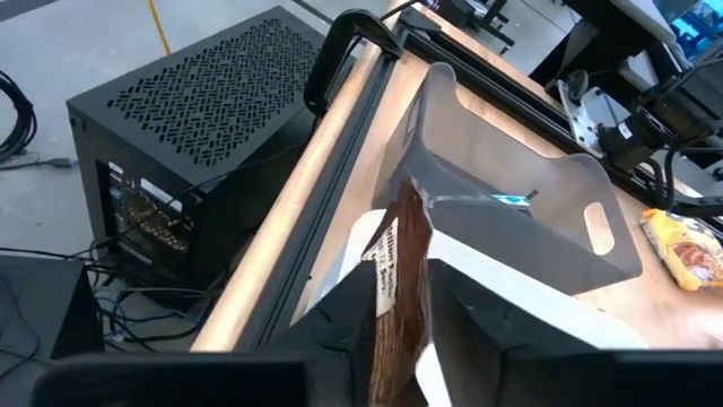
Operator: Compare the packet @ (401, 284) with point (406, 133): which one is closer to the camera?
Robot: packet @ (401, 284)
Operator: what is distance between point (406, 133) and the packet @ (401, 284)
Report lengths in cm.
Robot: 17.9
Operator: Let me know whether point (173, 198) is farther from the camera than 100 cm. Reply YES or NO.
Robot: NO
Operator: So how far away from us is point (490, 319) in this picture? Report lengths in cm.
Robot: 6.8
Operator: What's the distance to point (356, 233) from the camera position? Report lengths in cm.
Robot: 16.4
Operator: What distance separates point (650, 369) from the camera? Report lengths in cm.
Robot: 3.5
